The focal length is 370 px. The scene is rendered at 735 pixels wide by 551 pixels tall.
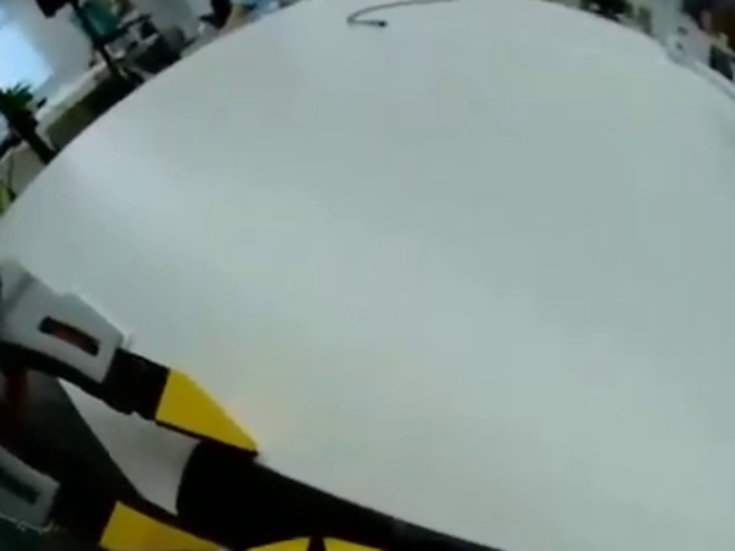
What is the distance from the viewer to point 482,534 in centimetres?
11.4

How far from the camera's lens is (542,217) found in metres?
0.210

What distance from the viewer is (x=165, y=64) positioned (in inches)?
69.40

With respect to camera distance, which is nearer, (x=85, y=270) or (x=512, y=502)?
(x=512, y=502)

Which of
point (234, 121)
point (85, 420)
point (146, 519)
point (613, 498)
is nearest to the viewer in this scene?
point (146, 519)

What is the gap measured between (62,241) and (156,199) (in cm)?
13.4

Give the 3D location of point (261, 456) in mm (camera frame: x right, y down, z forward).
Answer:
(-46, 78, 145)

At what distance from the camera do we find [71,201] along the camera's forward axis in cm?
35.9

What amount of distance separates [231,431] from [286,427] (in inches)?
1.29

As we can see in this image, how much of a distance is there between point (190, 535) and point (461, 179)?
0.242 meters

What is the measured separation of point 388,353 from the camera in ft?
0.554

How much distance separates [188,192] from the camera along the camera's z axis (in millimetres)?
287

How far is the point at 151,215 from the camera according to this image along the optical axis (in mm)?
280

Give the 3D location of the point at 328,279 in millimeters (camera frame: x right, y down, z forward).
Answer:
(-21, 2, 202)

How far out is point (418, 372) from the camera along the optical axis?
16.1 centimetres

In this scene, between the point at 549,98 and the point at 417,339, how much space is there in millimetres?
294

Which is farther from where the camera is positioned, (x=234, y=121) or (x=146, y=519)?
(x=234, y=121)

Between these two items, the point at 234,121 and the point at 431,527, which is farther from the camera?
the point at 234,121

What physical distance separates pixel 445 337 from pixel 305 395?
2.76 inches

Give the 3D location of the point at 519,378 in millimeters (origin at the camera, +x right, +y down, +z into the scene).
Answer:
(69, 42, 152)

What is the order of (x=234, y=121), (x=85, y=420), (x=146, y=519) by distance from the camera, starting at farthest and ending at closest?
(x=234, y=121) → (x=85, y=420) → (x=146, y=519)

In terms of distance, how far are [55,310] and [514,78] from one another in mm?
421

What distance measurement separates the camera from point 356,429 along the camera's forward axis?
0.148 metres
